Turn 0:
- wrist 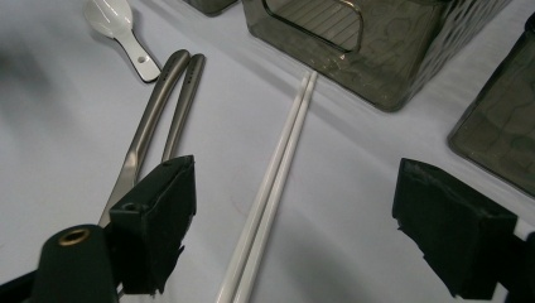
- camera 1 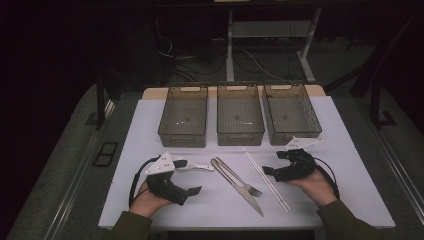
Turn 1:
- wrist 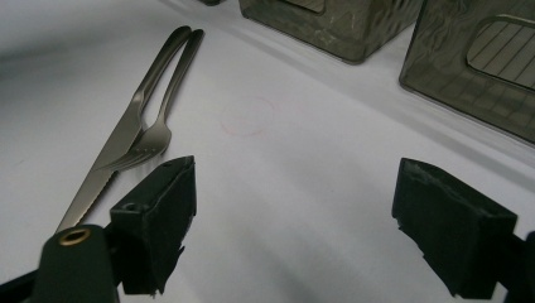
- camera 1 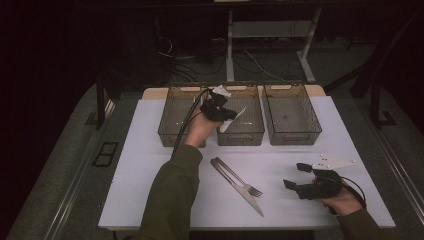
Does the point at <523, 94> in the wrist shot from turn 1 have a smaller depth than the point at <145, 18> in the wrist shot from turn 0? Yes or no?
Yes

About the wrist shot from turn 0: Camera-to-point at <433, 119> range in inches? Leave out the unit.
6.8

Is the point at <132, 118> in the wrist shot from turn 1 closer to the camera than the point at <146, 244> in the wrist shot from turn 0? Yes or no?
No

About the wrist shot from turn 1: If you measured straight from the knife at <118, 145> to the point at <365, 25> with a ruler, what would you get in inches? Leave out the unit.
7.5

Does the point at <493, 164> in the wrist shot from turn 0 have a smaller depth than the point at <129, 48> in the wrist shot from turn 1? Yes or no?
Yes

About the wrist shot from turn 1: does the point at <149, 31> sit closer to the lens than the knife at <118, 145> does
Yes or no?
No

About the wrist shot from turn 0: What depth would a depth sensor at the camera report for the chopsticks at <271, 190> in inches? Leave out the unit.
6.2

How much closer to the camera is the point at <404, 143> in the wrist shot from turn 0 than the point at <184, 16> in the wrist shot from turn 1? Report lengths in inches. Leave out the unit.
5.5

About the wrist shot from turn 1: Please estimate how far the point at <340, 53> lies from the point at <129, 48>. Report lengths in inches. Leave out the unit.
8.1

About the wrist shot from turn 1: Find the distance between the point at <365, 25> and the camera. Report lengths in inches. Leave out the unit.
7.7

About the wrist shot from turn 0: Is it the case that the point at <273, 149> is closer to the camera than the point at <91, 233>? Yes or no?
No

